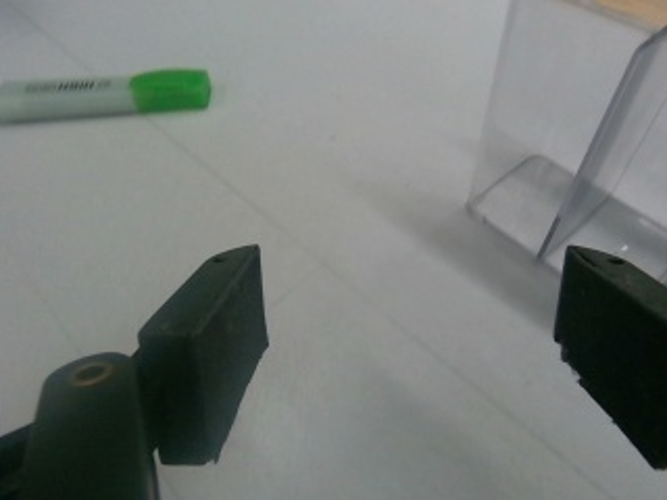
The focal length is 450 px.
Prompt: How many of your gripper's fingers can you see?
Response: Two

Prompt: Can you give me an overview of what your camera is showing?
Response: I see a white surface with faint lines on it, and a marker with a green cap lying at the upper left. A clear plastic container with a divider stands at the upper right. My dark gripper fingers are in the foreground, with nothing held between them.

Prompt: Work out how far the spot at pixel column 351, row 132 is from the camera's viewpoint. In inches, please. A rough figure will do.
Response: 10 inches.

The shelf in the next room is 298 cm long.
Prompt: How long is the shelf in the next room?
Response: The shelf in the next room is 298 cm long.

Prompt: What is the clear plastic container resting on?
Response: A white surface

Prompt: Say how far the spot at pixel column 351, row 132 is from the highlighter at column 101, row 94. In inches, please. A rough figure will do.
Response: 6 inches.

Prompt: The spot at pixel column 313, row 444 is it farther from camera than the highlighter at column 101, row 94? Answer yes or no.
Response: No.

